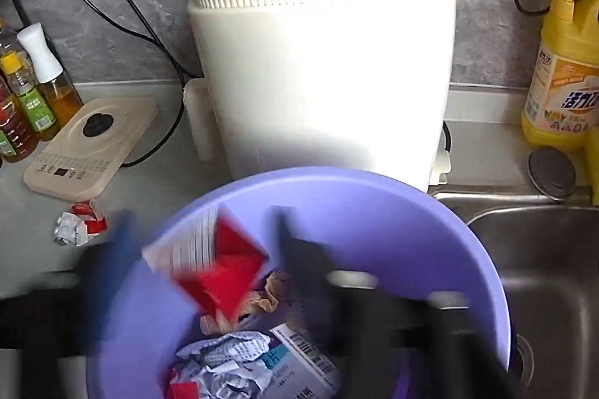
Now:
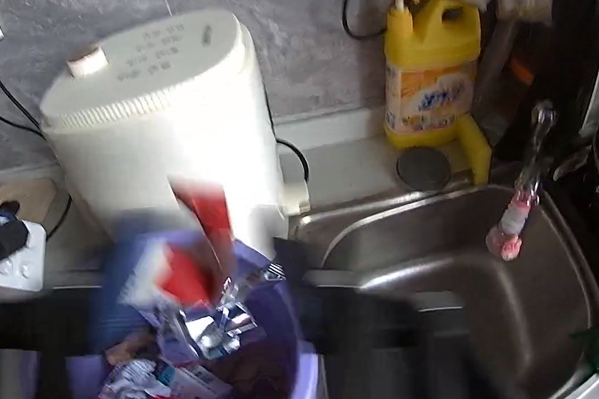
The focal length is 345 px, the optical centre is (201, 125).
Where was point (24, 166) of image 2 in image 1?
[127, 80]
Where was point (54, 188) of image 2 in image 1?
[156, 109]
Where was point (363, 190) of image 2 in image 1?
[495, 178]
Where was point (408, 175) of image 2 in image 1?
[538, 175]
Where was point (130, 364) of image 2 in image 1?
[236, 336]
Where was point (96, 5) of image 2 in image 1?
out of view
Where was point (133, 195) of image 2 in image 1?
[292, 113]
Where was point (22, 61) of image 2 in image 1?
out of view
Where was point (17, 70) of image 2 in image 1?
out of view
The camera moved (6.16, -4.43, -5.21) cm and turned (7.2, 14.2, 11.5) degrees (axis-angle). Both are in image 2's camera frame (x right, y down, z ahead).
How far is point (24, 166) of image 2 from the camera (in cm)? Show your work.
In image 1: (127, 80)
Lens distortion: too large to triangulate
Depth by eye ~ 60.6 cm
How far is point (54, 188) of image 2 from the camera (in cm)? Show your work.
In image 1: (156, 109)
Lens distortion: too large to triangulate
Depth by eye ~ 57.6 cm
